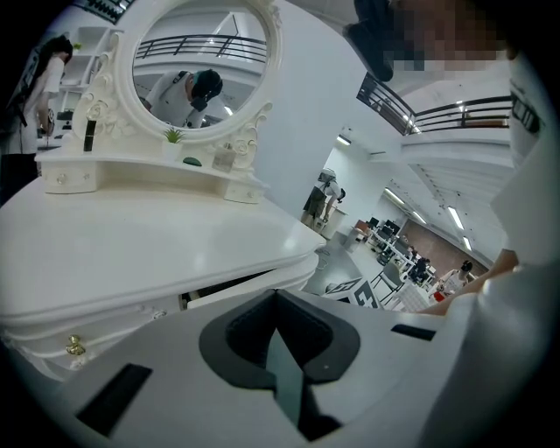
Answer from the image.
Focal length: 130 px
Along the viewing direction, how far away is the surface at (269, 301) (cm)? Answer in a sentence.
Looking through the camera, the surface at (269, 301) is about 8.8 cm away.
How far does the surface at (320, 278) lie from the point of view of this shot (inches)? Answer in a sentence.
Relative to the camera, the surface at (320, 278) sits at a depth of 71.3 in.
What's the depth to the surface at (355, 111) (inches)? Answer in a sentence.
The depth of the surface at (355, 111) is 72.9 in.
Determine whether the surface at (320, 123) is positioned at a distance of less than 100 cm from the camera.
yes
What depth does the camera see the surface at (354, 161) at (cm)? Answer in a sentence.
The depth of the surface at (354, 161) is 317.0 cm.
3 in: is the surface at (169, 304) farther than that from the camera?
yes
